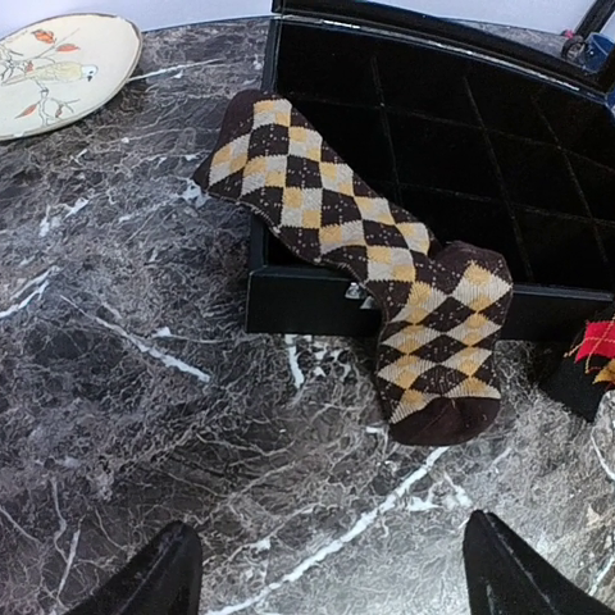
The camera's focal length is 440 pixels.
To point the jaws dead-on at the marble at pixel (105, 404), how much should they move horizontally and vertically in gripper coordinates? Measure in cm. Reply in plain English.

Move the gripper 13.2 centimetres left and 6.1 centimetres down.

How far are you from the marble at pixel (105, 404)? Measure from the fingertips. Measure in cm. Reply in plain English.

19.5 centimetres away.

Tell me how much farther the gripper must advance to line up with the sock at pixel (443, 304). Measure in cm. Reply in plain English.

14.3 centimetres more.

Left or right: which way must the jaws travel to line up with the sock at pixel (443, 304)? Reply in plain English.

Confirmed: right.

